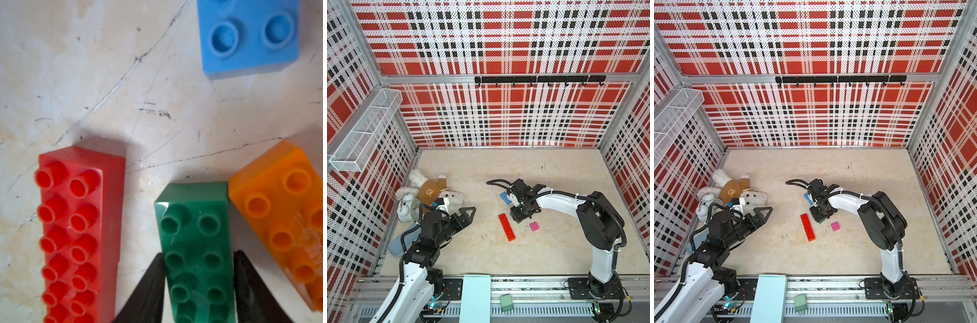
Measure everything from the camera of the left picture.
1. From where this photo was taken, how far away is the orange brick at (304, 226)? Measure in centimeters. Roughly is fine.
Depth: 7 centimetres.
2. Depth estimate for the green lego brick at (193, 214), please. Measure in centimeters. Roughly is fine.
8 centimetres, roughly.
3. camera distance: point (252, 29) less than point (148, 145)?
Yes.
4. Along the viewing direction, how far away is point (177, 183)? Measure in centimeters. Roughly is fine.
It's 10 centimetres away.
